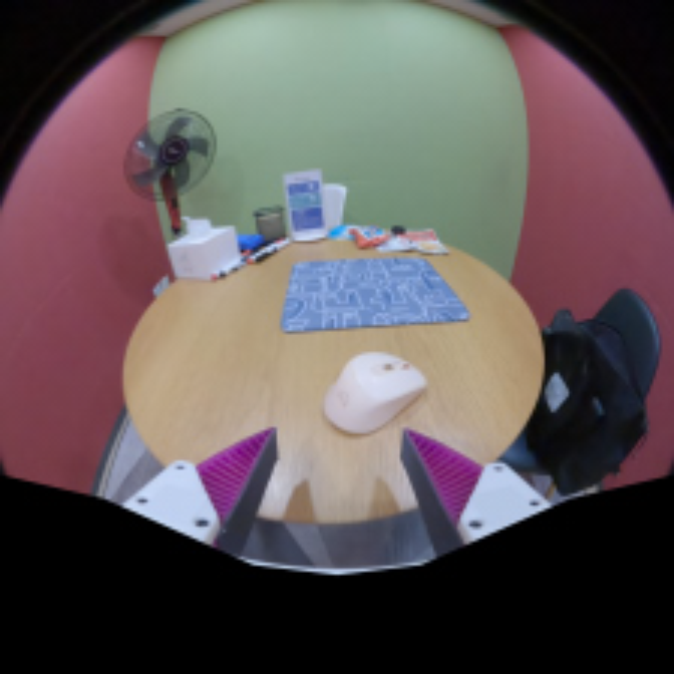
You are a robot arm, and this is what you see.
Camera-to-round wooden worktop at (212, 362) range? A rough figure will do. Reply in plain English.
In this image, the depth of the round wooden worktop at (212, 362) is roughly 33 centimeters.
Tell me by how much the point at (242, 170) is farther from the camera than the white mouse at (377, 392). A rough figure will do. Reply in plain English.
Subtracting the depth of the white mouse at (377, 392) from that of the point at (242, 170) gives 94 centimeters.
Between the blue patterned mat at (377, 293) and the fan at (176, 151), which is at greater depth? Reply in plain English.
Comparing how far the blue patterned mat at (377, 293) and the fan at (176, 151) are from the camera, the farther is the fan.
